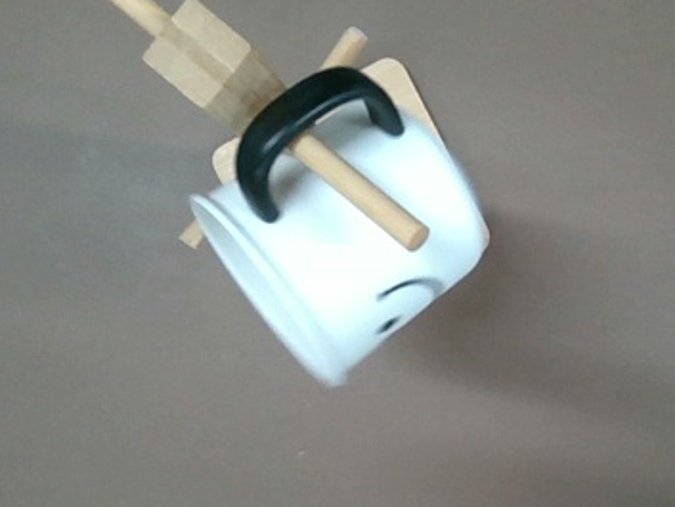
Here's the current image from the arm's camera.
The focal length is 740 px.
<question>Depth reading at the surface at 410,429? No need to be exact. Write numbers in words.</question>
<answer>five hundred fifty-nine millimetres</answer>
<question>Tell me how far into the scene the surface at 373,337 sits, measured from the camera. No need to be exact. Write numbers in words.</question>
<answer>three hundred three millimetres</answer>
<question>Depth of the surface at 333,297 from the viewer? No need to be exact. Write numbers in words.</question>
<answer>two hundred eighty-seven millimetres</answer>
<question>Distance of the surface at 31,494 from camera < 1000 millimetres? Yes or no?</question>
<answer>yes</answer>
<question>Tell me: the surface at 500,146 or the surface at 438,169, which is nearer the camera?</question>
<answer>the surface at 438,169</answer>
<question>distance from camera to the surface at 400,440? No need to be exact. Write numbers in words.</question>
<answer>five hundred fifty-nine millimetres</answer>
